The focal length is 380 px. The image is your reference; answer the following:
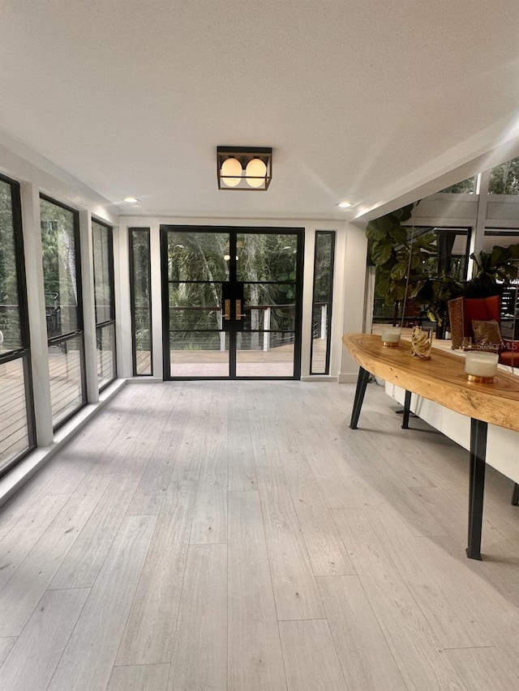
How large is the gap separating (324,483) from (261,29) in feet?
8.33

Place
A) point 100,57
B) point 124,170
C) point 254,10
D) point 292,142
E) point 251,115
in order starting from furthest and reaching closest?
point 124,170 > point 292,142 > point 251,115 > point 100,57 > point 254,10

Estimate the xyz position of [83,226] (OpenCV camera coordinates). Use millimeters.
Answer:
(-1757, -1193, 3840)

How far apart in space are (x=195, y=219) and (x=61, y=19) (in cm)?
379

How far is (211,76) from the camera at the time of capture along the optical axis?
169 cm

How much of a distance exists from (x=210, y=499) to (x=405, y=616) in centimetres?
128

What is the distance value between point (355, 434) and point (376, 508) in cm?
121

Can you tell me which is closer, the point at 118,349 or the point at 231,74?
the point at 231,74

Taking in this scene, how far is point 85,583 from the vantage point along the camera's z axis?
70.4 inches

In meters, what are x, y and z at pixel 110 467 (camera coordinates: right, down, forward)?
(-1.14, 0.93, 2.93)

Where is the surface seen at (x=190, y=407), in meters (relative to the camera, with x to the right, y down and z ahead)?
(-0.78, 0.70, 4.36)

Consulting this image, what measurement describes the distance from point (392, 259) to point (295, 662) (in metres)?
4.56

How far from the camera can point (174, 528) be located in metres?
2.20

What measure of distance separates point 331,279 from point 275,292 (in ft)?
2.73

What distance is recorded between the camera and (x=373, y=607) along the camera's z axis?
5.49 ft

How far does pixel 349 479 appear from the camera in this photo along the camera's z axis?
9.09 feet

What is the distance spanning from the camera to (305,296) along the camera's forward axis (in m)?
5.39

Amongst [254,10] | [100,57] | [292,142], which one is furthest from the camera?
[292,142]

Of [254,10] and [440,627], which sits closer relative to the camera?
[254,10]

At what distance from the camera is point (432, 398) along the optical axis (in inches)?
81.1

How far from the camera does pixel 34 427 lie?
302cm

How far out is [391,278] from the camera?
5.00 metres
